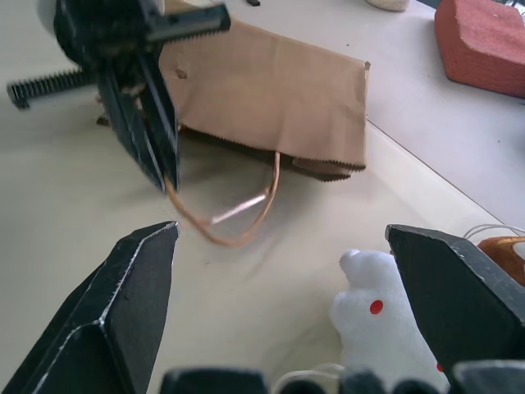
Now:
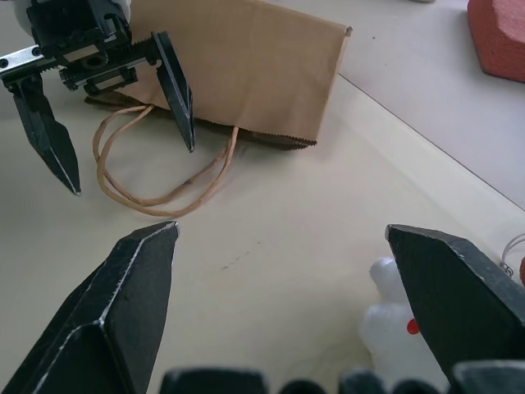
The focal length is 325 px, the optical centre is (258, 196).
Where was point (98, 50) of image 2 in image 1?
moved
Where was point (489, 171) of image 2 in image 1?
[451, 170]
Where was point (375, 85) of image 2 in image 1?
hidden
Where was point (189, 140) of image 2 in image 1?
moved
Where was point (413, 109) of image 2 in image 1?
[383, 113]
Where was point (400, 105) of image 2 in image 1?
[371, 109]
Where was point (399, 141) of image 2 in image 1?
[369, 143]
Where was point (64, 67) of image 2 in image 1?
moved
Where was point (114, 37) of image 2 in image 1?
moved
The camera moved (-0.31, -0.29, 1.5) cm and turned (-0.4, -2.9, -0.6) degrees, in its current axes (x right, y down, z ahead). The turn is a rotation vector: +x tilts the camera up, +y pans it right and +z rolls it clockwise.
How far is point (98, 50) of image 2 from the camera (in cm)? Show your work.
In image 1: it moved, so can't triangulate
Estimated depth ≈ 18.2 cm
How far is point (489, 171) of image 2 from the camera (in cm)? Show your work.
In image 1: (451, 170)
Lens distortion: small
Without the rotation = (451, 170) rotated by (0.4, 2.9, 0.6) degrees = (474, 169)
Shift in x = 474 − 489 = -15 px
Pixels from centre = 474 − 258 = 216 px
Depth = (focal length × move right − pixels from centre × move ahead) / shift = (325 × (-0.31) − 216 × 1.5) / (-15) = (-100.75 − 324) / (-15) = -424.75 / (-15) = 28.3 cm
